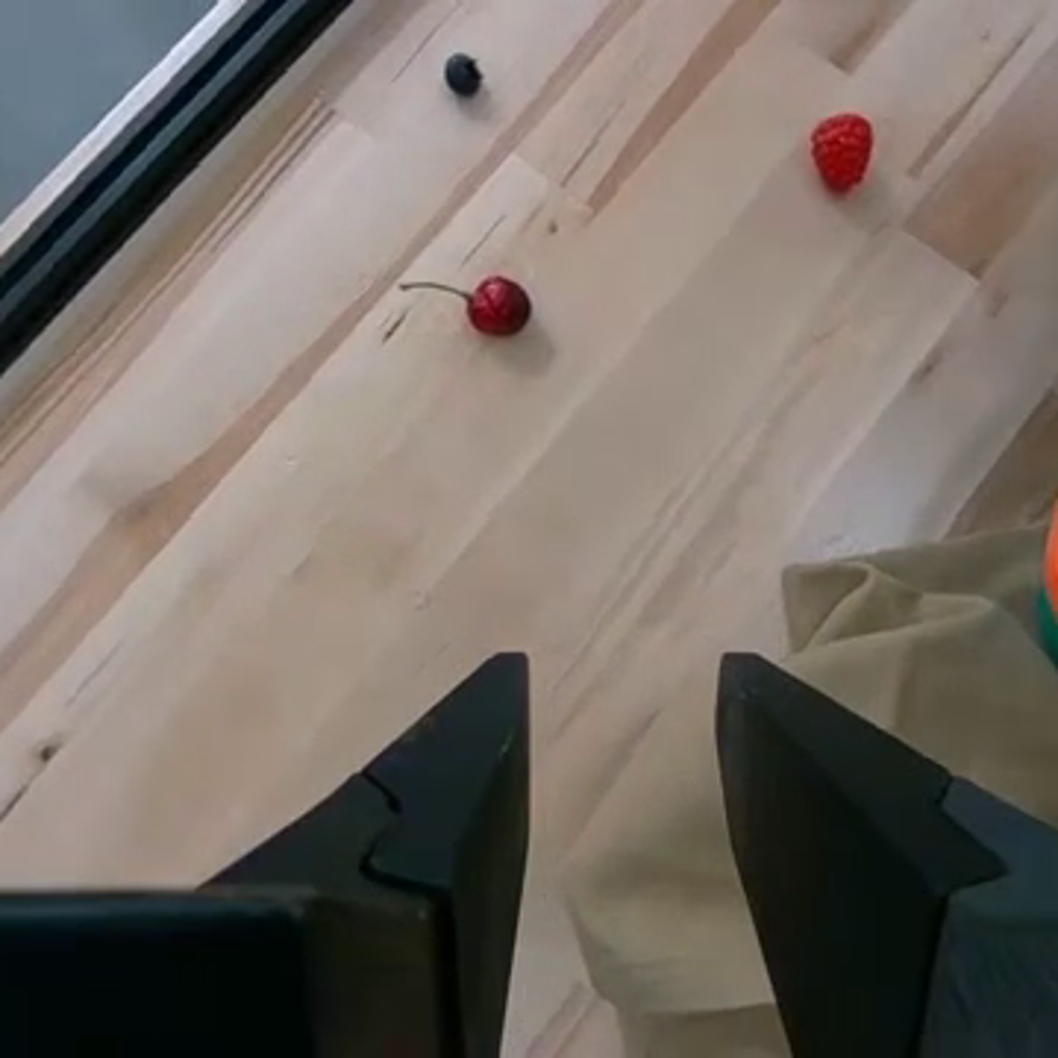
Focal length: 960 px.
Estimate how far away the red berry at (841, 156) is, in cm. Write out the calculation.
True size: about 2.8 cm
Edges: (841, 116), (841, 192)
Apparent size = 192 - 116 = 76 px
Depth = focal length * true size / apparent size = 960 * 2.8 / 76 = 35.4 cm
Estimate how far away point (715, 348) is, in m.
0.361
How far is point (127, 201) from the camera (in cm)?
36.4
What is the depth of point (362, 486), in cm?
35.0
